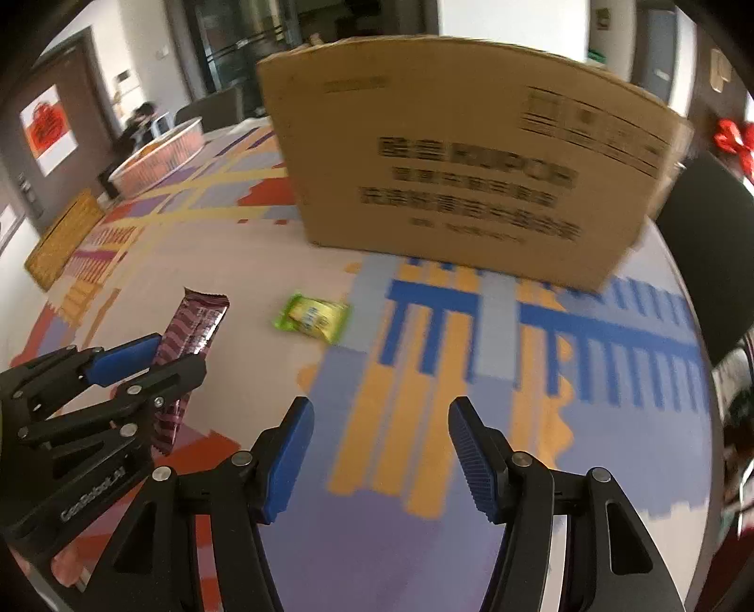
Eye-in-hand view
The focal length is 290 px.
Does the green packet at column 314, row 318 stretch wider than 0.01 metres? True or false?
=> True.
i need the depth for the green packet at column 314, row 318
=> Roughly 16.9 centimetres.
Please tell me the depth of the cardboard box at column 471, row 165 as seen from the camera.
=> I'd say 12.8 centimetres.
